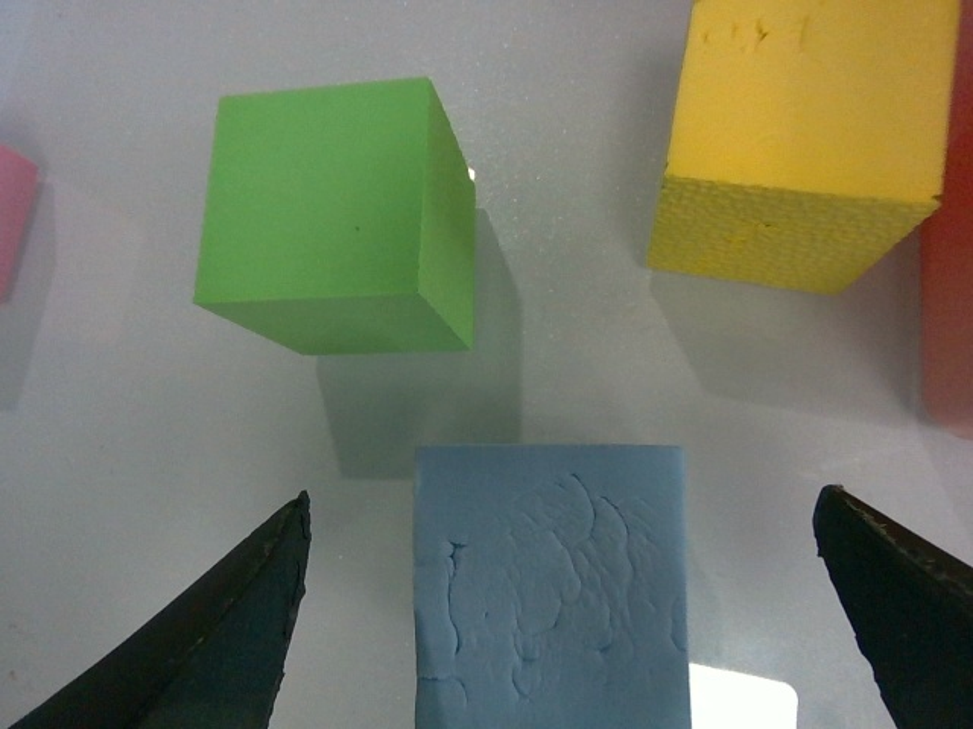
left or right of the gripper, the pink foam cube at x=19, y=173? left
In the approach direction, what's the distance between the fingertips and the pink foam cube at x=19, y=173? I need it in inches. 6.9 inches
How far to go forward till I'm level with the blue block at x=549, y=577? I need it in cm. 1.3 centimeters
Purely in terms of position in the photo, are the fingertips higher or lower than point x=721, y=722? higher
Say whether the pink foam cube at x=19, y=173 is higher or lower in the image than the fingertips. higher
